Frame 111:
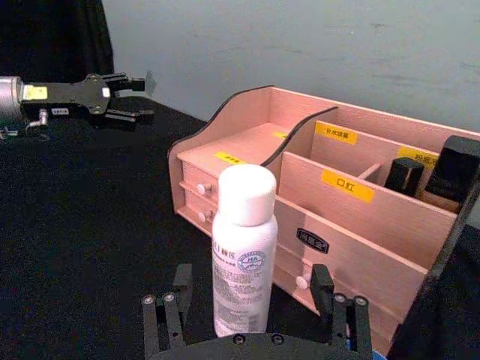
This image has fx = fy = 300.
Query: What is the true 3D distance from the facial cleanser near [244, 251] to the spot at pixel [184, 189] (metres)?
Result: ~0.205 metres
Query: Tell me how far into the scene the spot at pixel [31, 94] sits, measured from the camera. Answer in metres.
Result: Roughly 0.348 metres from the viewpoint.
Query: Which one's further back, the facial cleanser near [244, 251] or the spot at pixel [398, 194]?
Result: I think the spot at pixel [398, 194].
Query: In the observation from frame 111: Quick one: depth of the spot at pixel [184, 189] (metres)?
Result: Roughly 0.371 metres from the viewpoint.
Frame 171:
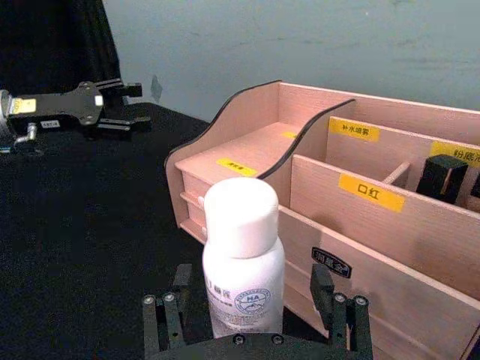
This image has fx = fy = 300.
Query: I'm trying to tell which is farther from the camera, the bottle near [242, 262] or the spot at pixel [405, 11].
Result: The farther one is the spot at pixel [405, 11].
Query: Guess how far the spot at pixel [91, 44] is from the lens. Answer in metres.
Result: I'd estimate 0.855 metres.
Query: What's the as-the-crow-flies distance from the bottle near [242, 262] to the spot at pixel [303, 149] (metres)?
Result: About 0.165 metres, straight-line.
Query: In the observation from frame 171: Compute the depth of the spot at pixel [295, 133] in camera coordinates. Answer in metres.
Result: The spot at pixel [295, 133] sits about 0.374 metres away.
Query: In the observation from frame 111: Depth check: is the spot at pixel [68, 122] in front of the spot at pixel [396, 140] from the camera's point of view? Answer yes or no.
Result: no
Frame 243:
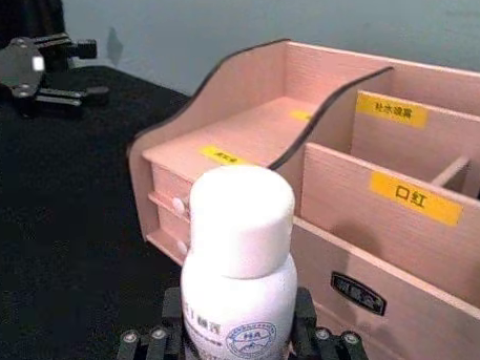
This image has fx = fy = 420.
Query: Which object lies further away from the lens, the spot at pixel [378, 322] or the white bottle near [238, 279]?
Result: The spot at pixel [378, 322] is further.
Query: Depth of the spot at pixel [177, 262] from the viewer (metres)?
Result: 0.324 metres, roughly.
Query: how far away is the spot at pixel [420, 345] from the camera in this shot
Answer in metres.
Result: I'd say 0.195 metres.
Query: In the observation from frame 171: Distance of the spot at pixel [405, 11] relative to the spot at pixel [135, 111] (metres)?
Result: Somewhere around 0.661 metres.
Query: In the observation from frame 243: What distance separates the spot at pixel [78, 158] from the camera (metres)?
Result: I'd say 0.490 metres.
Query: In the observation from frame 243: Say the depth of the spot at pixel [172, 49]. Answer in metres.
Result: 0.672 metres from the camera.
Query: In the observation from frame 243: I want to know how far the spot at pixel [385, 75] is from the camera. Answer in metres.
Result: Its depth is about 0.321 metres.
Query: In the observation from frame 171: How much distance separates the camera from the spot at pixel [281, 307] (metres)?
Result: Its depth is about 0.170 metres.
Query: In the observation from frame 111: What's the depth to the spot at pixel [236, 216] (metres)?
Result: Approximately 0.175 metres.
